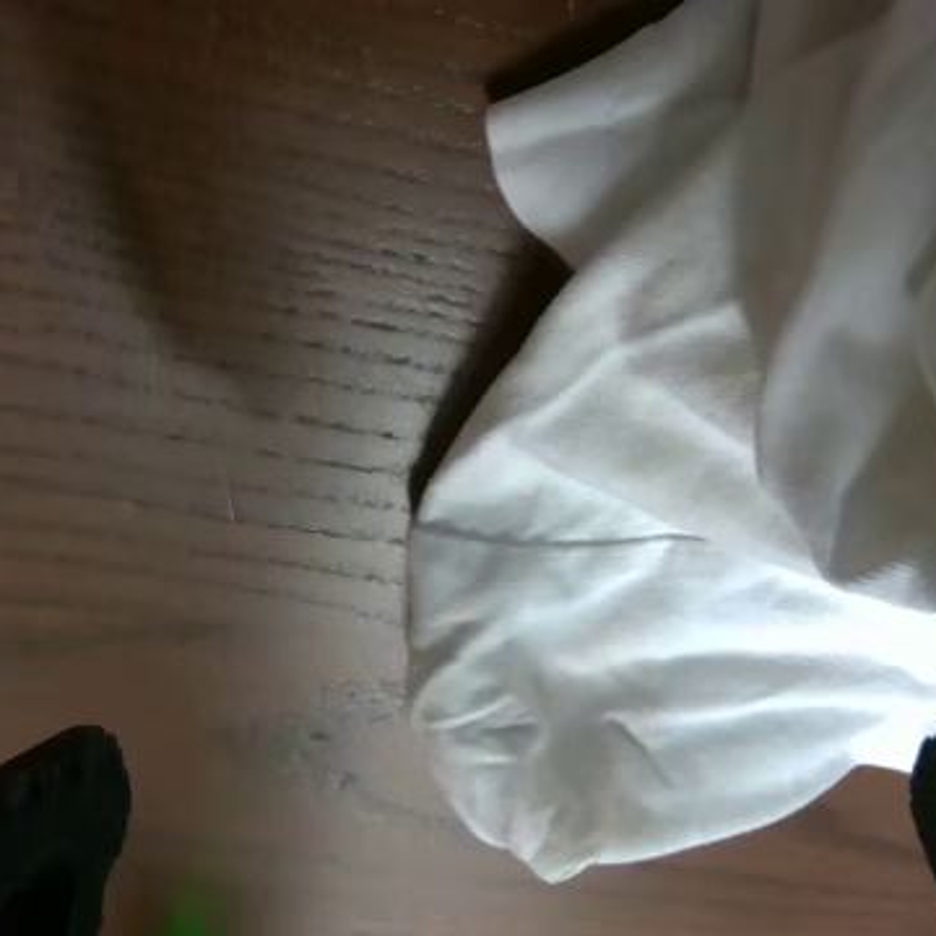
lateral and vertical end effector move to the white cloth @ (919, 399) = 4.3 centimetres right; 4.0 centimetres up
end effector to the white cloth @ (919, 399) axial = 1.2 centimetres
